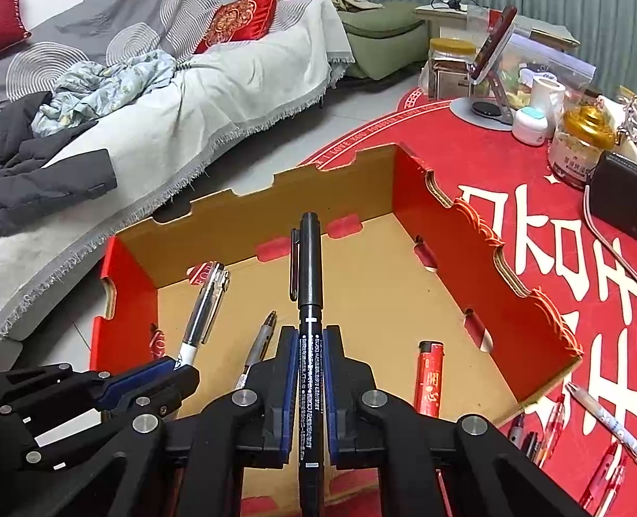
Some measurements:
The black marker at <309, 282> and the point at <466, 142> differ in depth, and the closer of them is the black marker at <309, 282>.
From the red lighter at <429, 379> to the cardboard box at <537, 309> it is 94 millimetres.
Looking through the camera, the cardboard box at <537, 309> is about 163 millimetres away.
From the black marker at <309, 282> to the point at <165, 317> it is 226 millimetres.
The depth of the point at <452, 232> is 241 millimetres.
